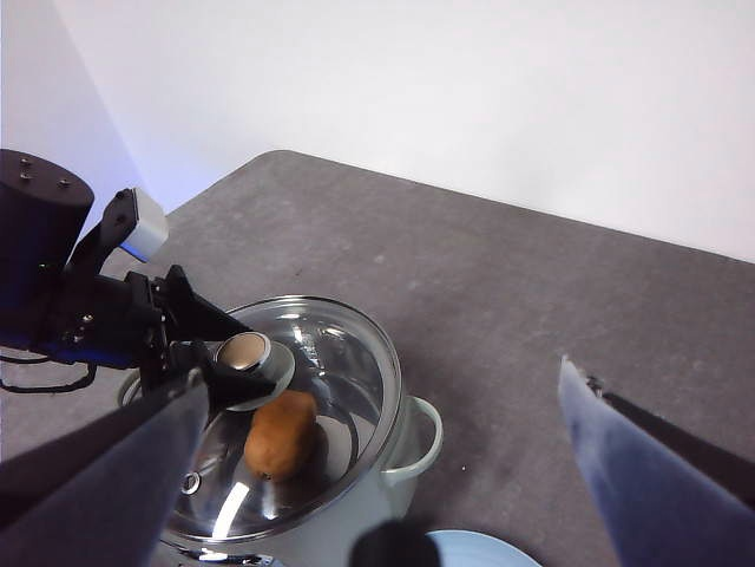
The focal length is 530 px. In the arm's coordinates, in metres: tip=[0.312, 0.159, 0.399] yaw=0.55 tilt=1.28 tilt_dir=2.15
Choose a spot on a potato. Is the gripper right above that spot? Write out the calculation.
Potato: at (281, 434)
Spot straight below the gripper: below the picture
Error right in the picture ~ -0.115 m
Error up in the picture ~ 0.194 m
Picture right, in the arm's axes = (cos(yaw), sin(yaw)) = (cos(0.55), sin(0.55)) = (0.853, 0.523)
Picture up, in the arm's axes = (-sin(yaw), cos(yaw)) = (-0.523, 0.853)
Move = error right * picture right + error up * picture up = -0.115 * (0.853, 0.523) + 0.194 * (-0.523, 0.853) = (-0.200, 0.105) m
Goal = tip + move = (0.312, 0.159) + (-0.200, 0.105) = (0.112, 0.264) m
Distance to move = sqrt((-0.200)**2 + 0.105**2) = 0.226 m
Lined up (within 0.02 m)? 0.226 >= 0.02, so no
